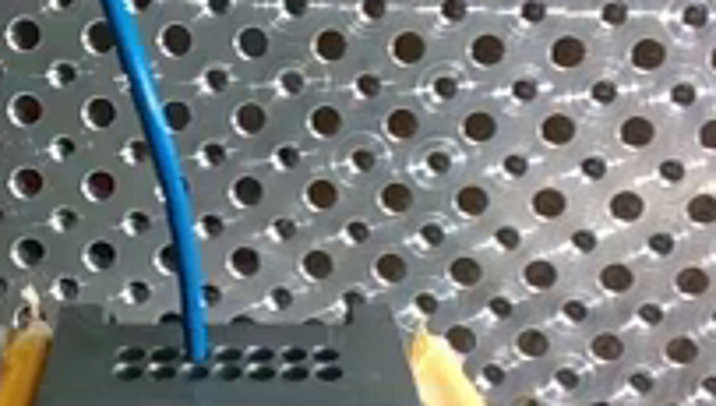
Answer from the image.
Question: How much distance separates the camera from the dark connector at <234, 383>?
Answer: 113 mm

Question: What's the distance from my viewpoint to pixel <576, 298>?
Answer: 301 mm

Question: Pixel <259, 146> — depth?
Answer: 282 mm

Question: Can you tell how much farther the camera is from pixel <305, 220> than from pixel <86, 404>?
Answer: 180 mm

